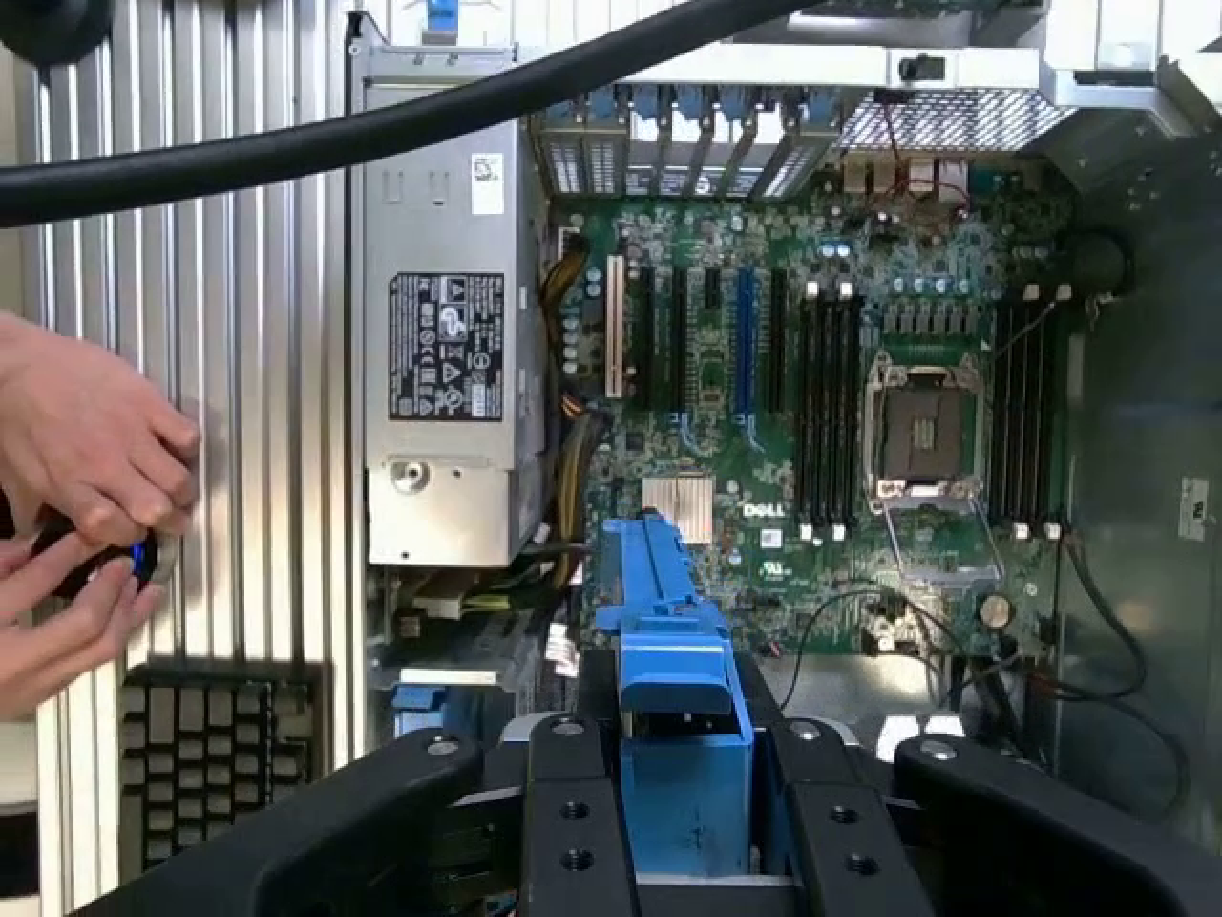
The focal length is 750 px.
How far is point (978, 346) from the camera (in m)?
0.47
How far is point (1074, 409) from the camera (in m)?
0.47
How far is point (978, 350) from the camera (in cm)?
47.5
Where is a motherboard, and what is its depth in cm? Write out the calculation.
Location: (802, 438)
Opposite edges: (813, 186), (816, 650)
Span in the image = sqrt((816 - 813)^2 + (650 - 186)^2) = 464 px
Real span: about 29.7 cm
Depth = focal length * real span / span in the image = 750 * 29.7 / 464 = 48.0 cm
